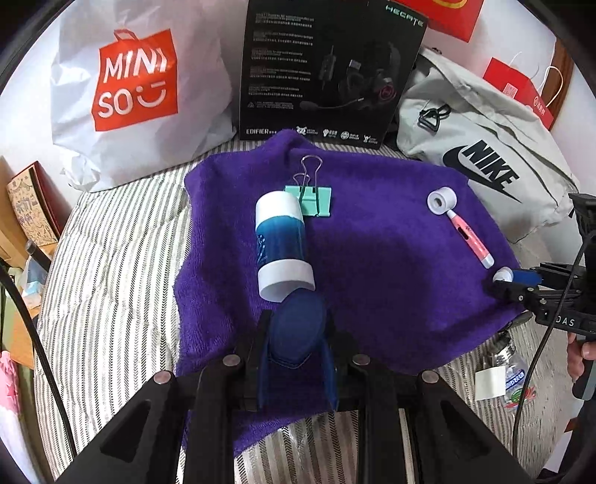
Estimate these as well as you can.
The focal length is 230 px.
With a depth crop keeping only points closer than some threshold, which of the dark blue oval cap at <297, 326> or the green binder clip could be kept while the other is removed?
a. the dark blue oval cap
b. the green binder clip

a

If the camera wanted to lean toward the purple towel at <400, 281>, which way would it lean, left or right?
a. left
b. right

b

